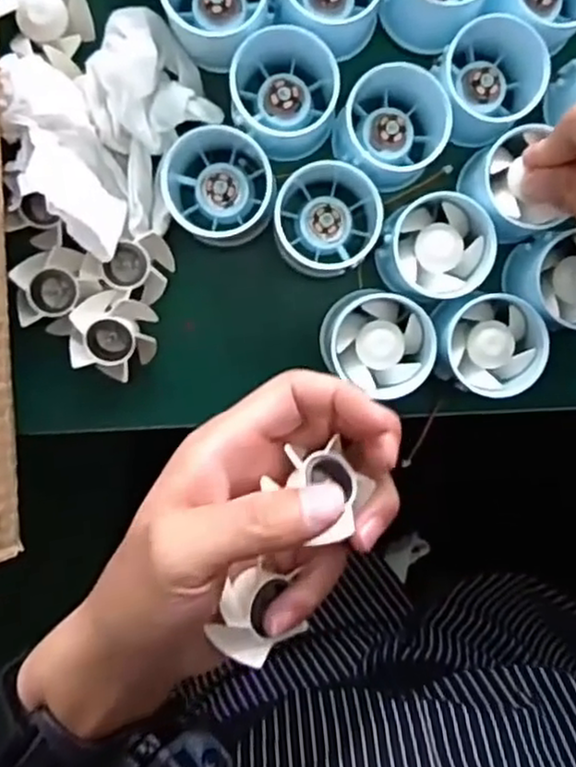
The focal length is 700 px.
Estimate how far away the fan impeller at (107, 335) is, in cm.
36.3
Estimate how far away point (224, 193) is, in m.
0.35
